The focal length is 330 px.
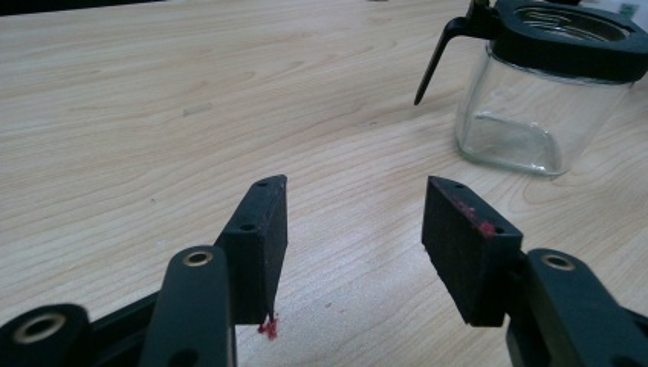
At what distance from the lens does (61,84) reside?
26.3 cm

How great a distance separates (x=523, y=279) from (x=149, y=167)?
200 mm

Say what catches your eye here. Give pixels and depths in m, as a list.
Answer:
- jar (534, 107): 0.183 m

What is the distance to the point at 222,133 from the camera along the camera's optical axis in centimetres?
22.8

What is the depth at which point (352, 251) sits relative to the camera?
0.16 m

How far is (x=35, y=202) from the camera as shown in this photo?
0.17m

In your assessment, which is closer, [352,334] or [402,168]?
[352,334]

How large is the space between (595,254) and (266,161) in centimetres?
18.7

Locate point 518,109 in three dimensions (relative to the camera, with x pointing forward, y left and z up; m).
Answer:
(0.187, -0.110, 0.042)

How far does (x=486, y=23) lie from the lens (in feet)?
0.59

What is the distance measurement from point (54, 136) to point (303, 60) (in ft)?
0.68

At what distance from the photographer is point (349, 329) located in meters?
0.14

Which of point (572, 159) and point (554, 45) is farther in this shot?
point (572, 159)

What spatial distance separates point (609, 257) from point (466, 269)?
14.4 centimetres

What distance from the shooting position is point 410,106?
0.27 meters

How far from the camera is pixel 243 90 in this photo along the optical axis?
0.27 m

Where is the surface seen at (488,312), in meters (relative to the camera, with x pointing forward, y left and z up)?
(0.075, -0.037, -0.029)

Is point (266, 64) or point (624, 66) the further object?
point (266, 64)
